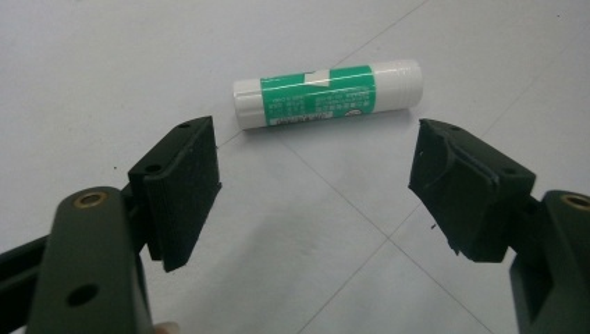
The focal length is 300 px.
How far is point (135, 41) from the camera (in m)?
0.206
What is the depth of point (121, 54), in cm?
19.9
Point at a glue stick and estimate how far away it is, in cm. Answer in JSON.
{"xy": [377, 86], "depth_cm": 15.3}
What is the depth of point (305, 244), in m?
0.137
